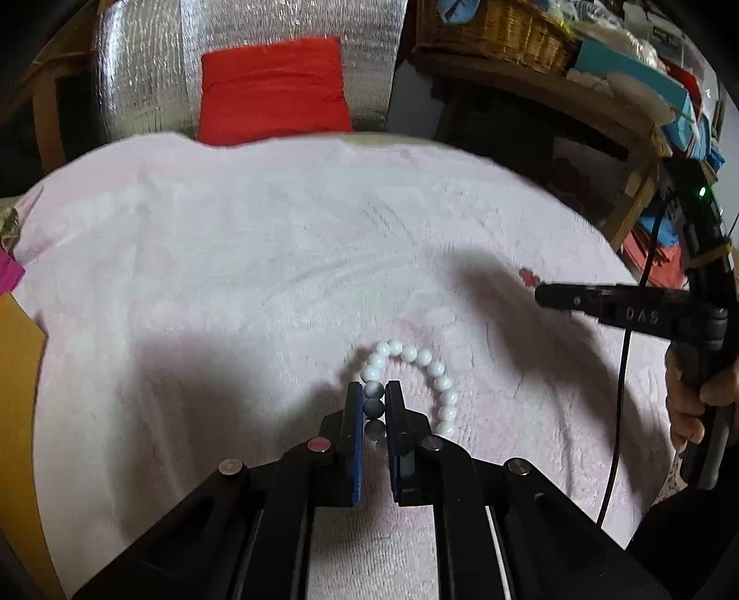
- what is distance of the spot at pixel (207,444) to the camera
- The camera is 11.8cm from the spot at pixel (207,444).
- what is distance between the spot at pixel (352,366) and the spot at pixel (485,472)
- My estimate is 10.2cm.
- How far off is the spot at pixel (485,472) from whoever took this picture?
- Its depth is about 6.8cm.
- What depth would a depth sensor at the camera report for the spot at pixel (193,296)?
- It's about 17.5cm away.
- Is the gap between the camera and the spot at pixel (352,366) smaller than 30cm? (yes/no)
- yes
- closest to cam between the spot at pixel (417,143) and the spot at pixel (252,358)?
- The spot at pixel (252,358), I think.
- Using depth, how far is the spot at pixel (193,296) from the spot at pixel (195,158)?
- The distance is about 35.5cm.
- Estimate depth: the spot at pixel (195,158).
- The camera is 35.8cm from the spot at pixel (195,158).
